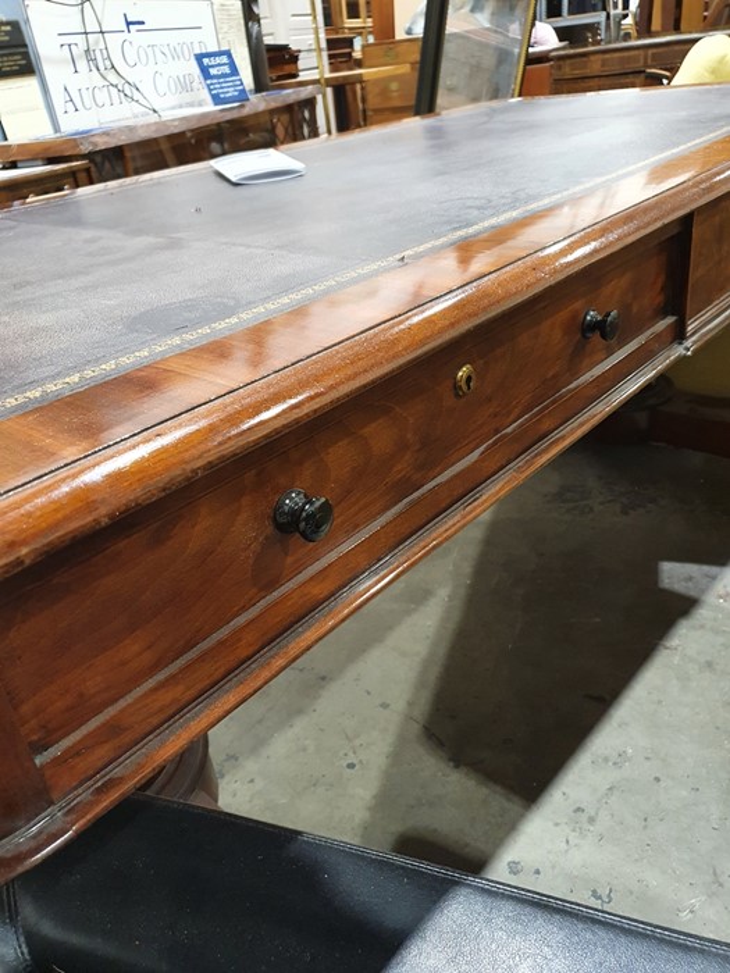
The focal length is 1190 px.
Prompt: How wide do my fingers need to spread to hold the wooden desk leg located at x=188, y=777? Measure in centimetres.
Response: 9.5 cm.

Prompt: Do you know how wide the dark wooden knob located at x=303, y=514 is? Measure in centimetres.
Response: 3.7 cm.

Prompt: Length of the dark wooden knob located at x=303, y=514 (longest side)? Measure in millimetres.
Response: 53 mm.

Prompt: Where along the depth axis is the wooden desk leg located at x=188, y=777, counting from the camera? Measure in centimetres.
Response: 158.5 cm.

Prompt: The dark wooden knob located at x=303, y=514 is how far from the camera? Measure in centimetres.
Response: 107.9 cm.

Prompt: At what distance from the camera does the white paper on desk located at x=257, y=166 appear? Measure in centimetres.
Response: 179.0 cm.

